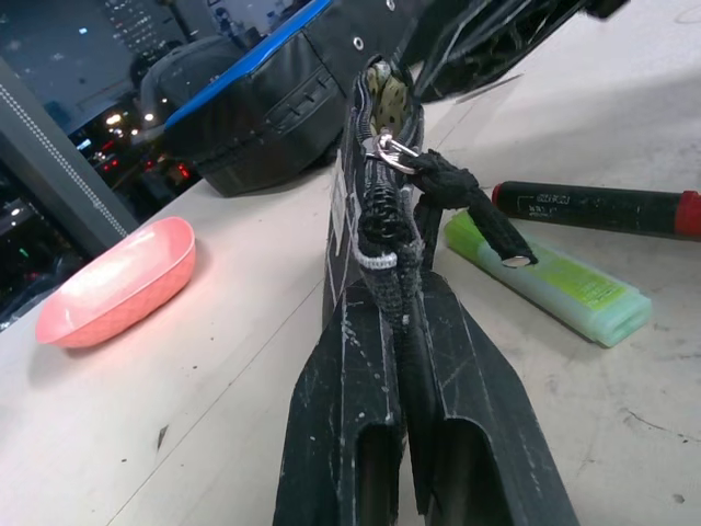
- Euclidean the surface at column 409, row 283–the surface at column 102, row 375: 12.4 inches
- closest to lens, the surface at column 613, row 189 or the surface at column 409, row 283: the surface at column 409, row 283
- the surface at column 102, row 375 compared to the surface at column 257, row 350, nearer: the surface at column 257, row 350
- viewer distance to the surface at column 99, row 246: 31.8 inches
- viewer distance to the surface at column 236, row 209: 18.6 inches
